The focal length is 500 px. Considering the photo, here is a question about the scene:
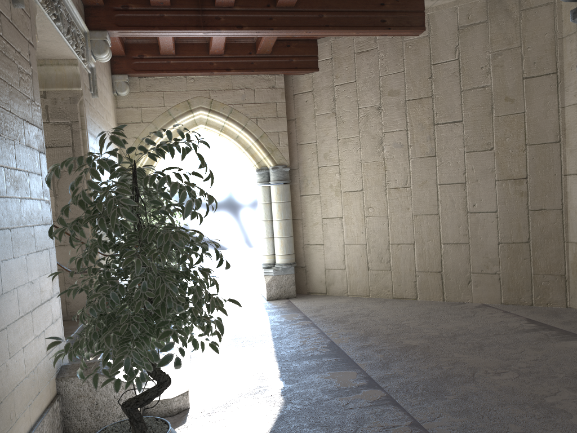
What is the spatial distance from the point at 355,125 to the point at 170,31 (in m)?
2.54

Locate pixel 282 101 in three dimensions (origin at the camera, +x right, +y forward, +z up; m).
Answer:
(-0.08, 6.51, 1.80)

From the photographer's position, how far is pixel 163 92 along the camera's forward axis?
6221 millimetres

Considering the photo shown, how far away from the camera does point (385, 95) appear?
598 cm

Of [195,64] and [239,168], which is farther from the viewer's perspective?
[239,168]

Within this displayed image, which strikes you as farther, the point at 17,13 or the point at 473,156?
the point at 473,156

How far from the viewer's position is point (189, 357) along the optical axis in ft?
13.3

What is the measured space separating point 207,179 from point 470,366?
2.47m

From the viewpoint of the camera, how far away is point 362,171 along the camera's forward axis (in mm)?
6241

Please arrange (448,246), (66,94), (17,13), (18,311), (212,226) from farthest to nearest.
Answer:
(212,226) → (448,246) → (66,94) → (17,13) → (18,311)

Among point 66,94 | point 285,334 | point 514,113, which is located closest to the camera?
point 66,94

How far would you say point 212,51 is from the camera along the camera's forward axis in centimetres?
604

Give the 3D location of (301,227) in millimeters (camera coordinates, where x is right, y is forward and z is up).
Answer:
(181, 6820, 168)

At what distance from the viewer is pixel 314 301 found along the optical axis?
6357mm

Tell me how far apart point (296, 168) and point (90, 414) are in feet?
15.1

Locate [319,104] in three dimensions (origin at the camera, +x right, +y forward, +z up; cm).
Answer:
(40, 649, 176)

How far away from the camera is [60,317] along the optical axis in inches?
115

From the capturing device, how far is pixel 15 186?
2351 mm

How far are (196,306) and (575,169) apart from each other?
14.3 feet

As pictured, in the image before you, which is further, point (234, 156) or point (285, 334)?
point (234, 156)

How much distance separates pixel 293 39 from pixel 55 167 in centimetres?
488

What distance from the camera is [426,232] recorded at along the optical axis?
5.86 m

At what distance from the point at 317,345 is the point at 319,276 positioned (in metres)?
2.38
